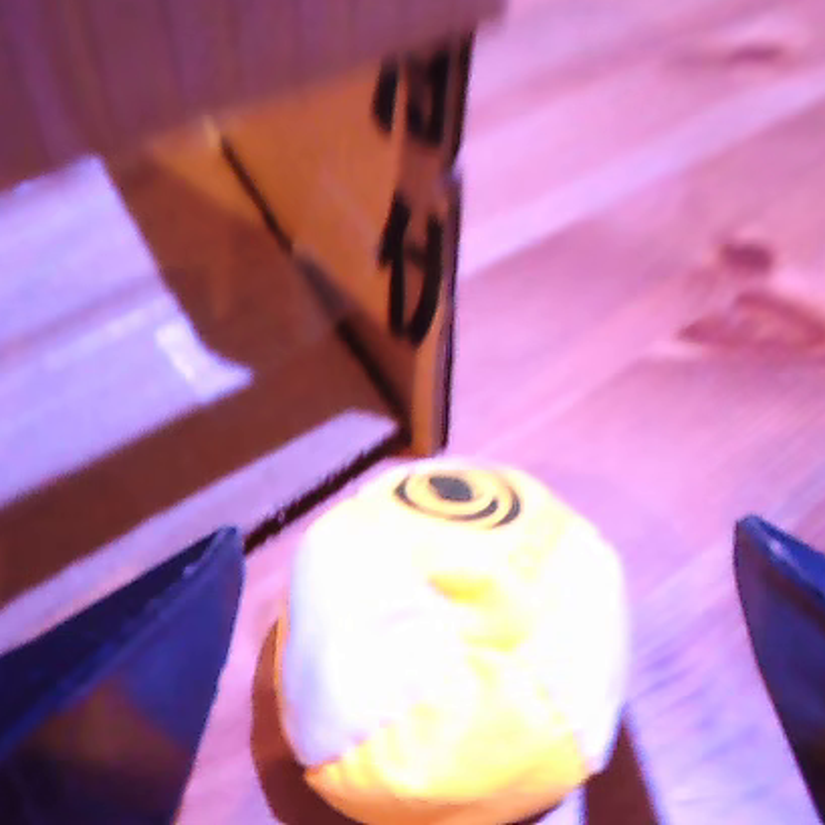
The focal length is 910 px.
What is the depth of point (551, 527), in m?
0.141
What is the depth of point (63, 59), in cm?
8.7
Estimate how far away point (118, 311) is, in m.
0.177
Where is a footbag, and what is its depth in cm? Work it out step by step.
Pixel: (454, 634)
Endpoints: (279, 641), (628, 641)
Size in pixels = 628 - 279 = 349 px
True size ≈ 5.2 cm
Depth = focal length · true size / size in pixels = 910 · 5.2 / 349 = 13.6 cm
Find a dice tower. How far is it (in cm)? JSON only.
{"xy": [99, 39], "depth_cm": 8.8}
